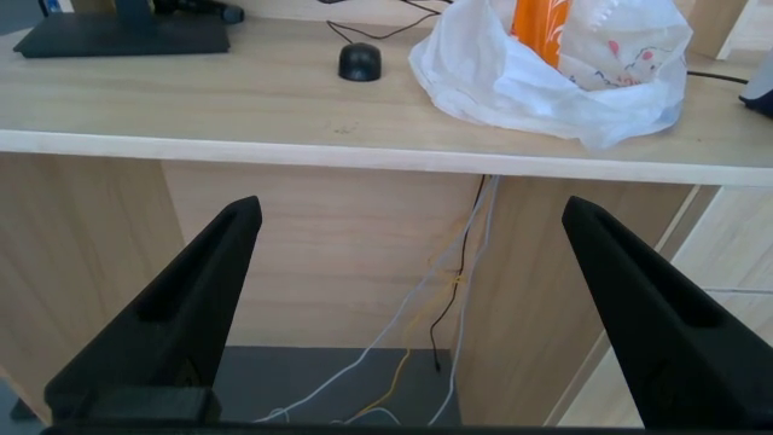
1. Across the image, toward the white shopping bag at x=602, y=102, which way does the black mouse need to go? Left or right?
right
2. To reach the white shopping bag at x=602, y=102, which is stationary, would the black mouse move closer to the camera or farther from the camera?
closer
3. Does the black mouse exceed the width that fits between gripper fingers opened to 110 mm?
Nope.
